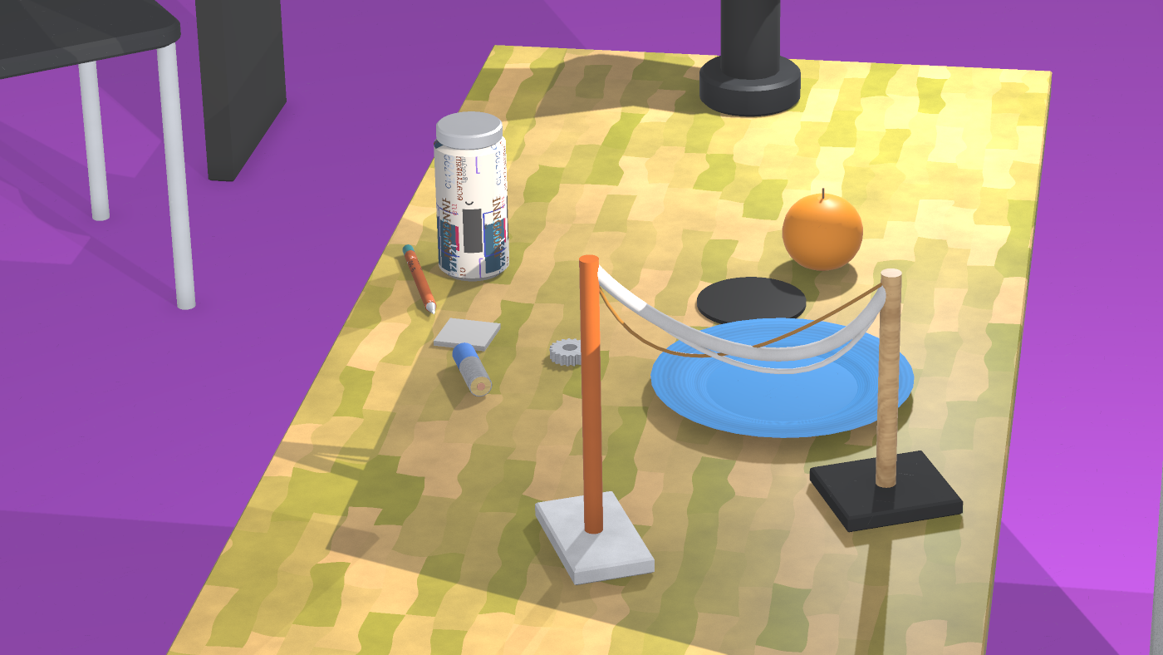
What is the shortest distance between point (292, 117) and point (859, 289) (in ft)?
8.825

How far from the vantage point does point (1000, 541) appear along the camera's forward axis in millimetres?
4313

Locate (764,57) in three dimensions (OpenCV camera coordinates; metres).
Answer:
(0.197, -0.290, 3.501)

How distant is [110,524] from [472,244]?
1.422 meters

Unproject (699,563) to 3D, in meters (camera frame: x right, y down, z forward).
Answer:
(0.096, 0.193, 2.658)

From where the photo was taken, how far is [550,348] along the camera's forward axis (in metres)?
2.992

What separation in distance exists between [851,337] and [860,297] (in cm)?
3.4

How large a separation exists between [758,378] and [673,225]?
1.156 ft

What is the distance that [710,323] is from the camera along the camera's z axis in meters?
3.056

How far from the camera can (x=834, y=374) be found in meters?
2.949

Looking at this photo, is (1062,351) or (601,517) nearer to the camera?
(601,517)

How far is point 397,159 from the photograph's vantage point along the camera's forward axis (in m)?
5.500

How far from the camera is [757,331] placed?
3013mm

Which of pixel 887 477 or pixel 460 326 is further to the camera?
pixel 460 326

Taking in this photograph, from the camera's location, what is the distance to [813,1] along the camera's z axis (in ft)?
20.155

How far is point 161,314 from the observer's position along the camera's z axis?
195.91 inches

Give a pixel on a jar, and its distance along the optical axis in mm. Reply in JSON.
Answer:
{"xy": [471, 196], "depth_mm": 3102}

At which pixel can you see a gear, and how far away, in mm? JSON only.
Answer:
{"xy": [566, 352], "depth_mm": 2985}

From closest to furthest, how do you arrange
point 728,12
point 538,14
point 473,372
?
point 473,372 < point 728,12 < point 538,14
